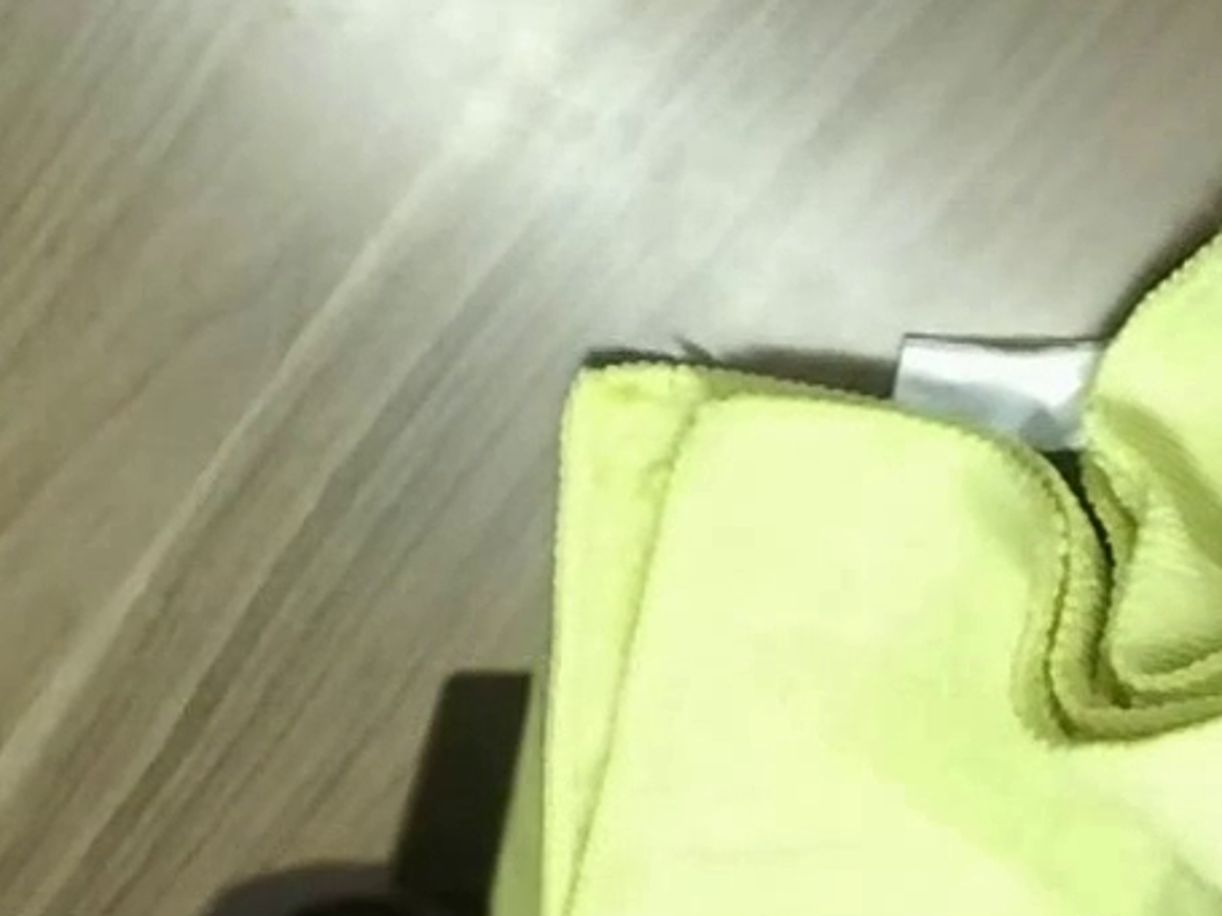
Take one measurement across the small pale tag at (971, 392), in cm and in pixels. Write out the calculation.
Actual size ≈ 3.3 cm
Edge pixels: (890, 390), (1086, 396)
Size in the image = √((1086 − 890)² + (396 − 390)²) = 196 px
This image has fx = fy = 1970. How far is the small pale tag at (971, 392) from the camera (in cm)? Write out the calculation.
Distance = focal length × actual size ÷ size in the image = 1970 × 3.3 ÷ 196 = 33.2 cm
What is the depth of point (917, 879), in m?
0.37
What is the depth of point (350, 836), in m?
0.39
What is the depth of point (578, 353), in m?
0.34
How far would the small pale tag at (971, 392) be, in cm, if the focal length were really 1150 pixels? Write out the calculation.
Distance = focal length × actual size ÷ size in the image = 1150 × 3.3 ÷ 196 = 19.4 cm
